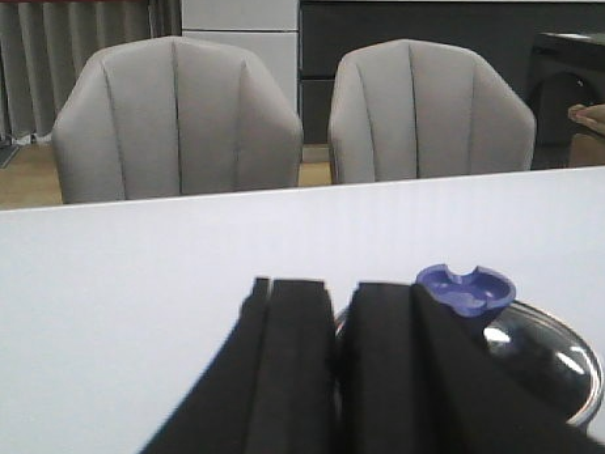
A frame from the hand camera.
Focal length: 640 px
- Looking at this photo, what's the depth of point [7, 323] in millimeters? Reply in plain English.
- It's about 621 mm away.
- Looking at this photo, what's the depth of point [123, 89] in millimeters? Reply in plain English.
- It's about 1298 mm away.
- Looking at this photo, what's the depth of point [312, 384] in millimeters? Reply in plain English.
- It's about 90 mm away.
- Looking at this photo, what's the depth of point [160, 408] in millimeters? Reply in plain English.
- It's about 507 mm away.
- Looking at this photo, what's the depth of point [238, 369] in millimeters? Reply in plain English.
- It's about 90 mm away.
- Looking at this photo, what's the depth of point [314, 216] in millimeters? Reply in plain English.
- It's about 864 mm away.
